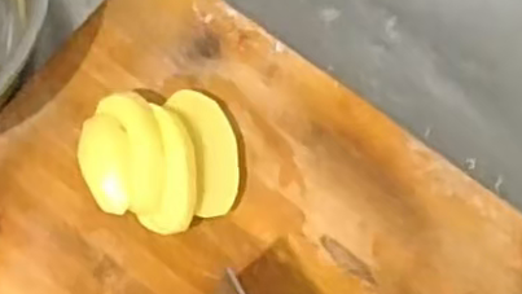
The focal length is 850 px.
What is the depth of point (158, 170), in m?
0.56
